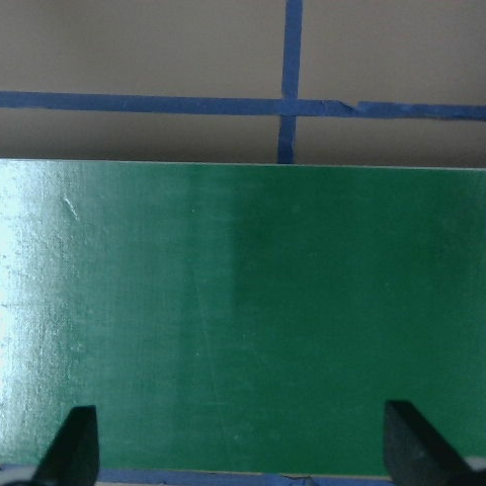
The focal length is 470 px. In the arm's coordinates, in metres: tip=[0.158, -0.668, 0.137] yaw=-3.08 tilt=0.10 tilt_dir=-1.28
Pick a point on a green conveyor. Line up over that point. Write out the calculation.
Green conveyor: at (239, 311)
Where the gripper would land: (230, 358)
Error right in the image ~ 0.004 m
Error up in the image ~ 0.024 m
Image right, in the arm's axes = (cos(yaw), sin(yaw)) = (cos(-3.08), sin(-3.08)) = (-0.998, -0.062)
Image up, in the arm's axes = (-sin(yaw), cos(yaw)) = (0.062, -0.998)
Move = error right * image right + error up * image up = 0.004 * (-0.998, -0.062) + 0.024 * (0.062, -0.998) = (-0.003, -0.024) m
New position = tip + move = (0.158, -0.668) + (-0.003, -0.024) = (0.155, -0.692) m
Length of the move = sqrt((-0.003)**2 + (-0.024)**2) = 0.024 m
Already lined up (within 0.02 m)? 0.024 >= 0.02, so no
